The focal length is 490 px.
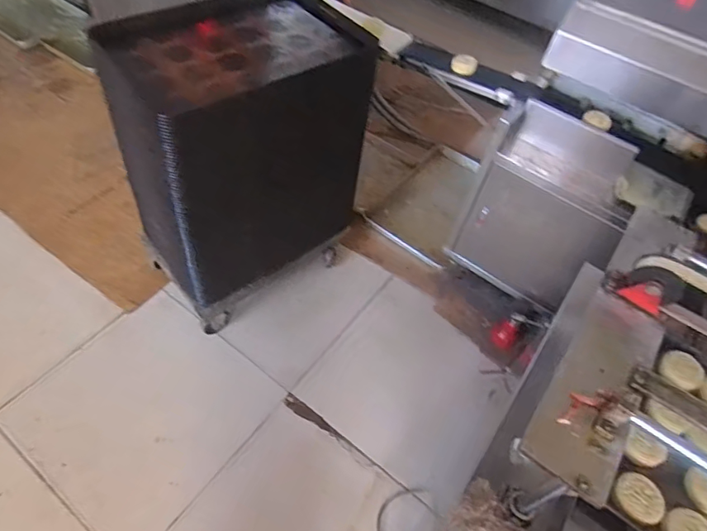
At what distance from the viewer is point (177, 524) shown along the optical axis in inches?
51.08

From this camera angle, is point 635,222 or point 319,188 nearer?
point 635,222

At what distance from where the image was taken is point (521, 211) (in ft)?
4.90

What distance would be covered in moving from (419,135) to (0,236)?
5.625ft

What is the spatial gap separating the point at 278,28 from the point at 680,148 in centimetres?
114.9

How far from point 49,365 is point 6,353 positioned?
0.14 m

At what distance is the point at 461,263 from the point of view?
1728mm

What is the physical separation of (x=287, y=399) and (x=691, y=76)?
1.49 m

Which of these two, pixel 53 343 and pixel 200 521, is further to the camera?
pixel 53 343

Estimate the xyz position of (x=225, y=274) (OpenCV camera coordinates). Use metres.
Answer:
(-0.381, 0.025, 1.451)

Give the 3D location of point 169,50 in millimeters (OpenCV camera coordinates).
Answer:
(-424, -495, 1104)

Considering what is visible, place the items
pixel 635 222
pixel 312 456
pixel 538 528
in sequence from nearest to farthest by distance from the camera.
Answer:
pixel 538 528, pixel 635 222, pixel 312 456

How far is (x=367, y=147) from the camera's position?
214.3 centimetres

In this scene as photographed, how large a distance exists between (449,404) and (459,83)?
3.215ft

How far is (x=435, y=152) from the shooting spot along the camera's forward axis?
7.354 feet

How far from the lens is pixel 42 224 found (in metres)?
1.96

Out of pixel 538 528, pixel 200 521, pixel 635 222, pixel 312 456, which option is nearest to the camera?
pixel 538 528

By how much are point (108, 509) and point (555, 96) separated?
1.69 metres

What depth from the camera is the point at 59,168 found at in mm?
2052

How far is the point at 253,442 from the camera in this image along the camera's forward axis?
1435 mm

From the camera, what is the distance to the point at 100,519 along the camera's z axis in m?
1.27

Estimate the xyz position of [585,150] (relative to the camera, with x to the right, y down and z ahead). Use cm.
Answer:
(62.6, -31.3, 134.1)

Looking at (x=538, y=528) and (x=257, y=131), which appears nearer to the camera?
(x=538, y=528)
